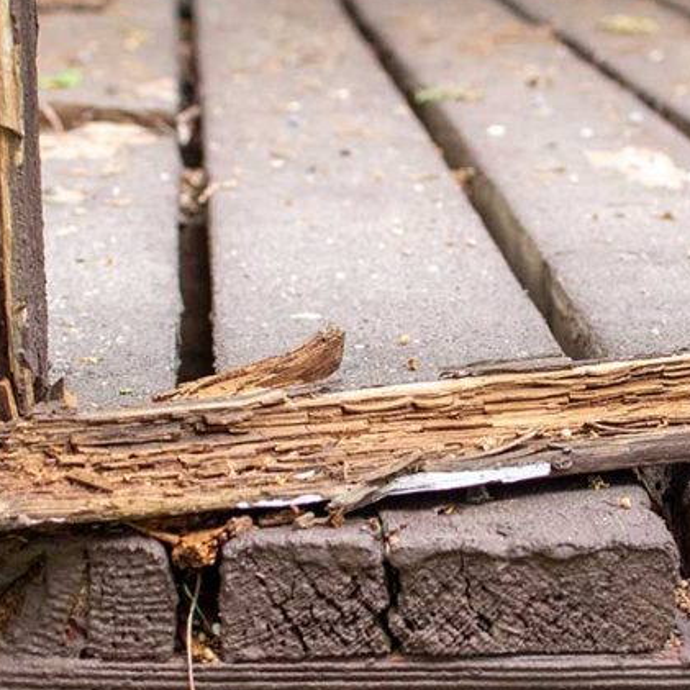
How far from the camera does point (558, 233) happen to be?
7.47 ft

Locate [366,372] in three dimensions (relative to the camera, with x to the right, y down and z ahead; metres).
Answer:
(0.02, 0.02, 1.75)

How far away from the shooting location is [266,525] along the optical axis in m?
1.42

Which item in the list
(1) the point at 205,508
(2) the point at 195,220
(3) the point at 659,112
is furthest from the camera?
(3) the point at 659,112

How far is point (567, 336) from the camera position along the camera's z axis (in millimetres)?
1934

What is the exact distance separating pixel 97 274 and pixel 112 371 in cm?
38

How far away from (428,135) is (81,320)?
3.80ft

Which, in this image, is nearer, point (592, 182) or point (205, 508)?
point (205, 508)

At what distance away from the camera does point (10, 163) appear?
1.47 m

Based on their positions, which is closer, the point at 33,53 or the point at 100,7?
the point at 33,53

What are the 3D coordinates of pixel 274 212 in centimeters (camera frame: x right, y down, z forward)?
(-8, -14, 242)

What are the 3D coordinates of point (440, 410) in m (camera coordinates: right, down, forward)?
(0.06, 0.04, 1.55)

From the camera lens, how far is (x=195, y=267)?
2.40m

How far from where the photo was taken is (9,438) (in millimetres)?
1464

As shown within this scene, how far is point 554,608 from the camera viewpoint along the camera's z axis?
1434 mm

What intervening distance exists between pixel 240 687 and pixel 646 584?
0.87 ft

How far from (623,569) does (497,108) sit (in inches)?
71.7

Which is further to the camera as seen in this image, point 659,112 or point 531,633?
point 659,112

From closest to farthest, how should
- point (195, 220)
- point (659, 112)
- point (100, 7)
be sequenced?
1. point (195, 220)
2. point (659, 112)
3. point (100, 7)

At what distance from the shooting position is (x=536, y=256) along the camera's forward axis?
2185 millimetres

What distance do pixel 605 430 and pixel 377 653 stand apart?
22 cm

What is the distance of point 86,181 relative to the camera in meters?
2.62

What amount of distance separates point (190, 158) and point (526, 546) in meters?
1.62
